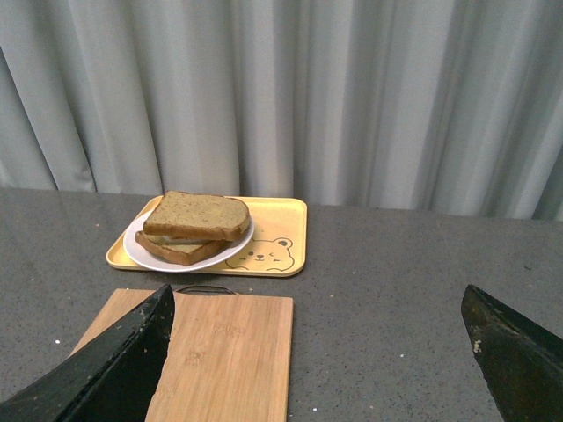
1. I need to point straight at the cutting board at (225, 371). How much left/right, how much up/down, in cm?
left by 6.6; down by 24.8
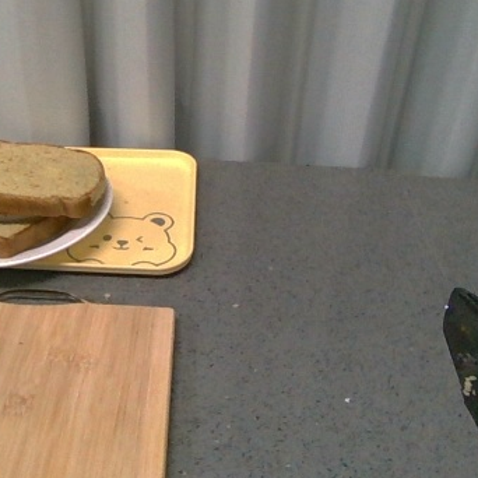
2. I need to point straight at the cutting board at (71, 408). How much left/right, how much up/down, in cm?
left by 6.6; down by 24.8
